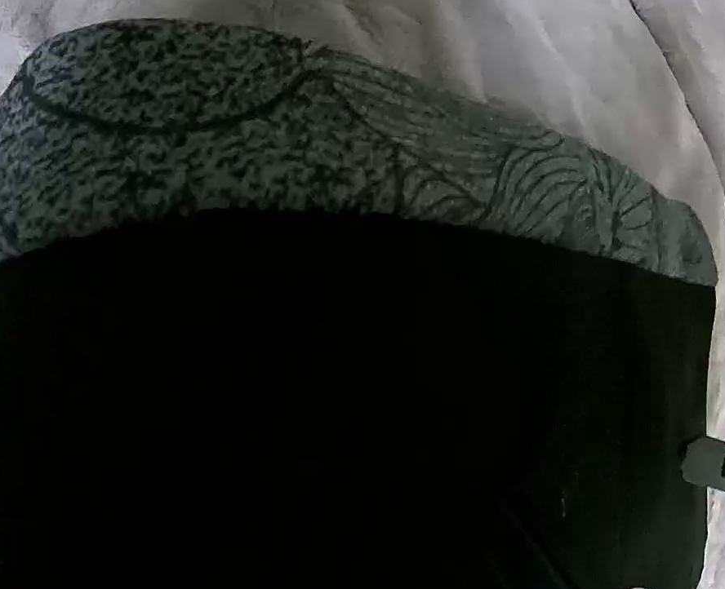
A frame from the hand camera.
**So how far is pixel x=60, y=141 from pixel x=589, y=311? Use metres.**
~0.149 m.

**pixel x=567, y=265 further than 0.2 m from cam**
No.

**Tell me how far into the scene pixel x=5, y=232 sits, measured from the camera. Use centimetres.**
~8.0 cm.

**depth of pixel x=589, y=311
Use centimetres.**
~14.9 cm.

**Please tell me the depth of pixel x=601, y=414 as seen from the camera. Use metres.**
~0.145 m.

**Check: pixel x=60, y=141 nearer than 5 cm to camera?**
No.

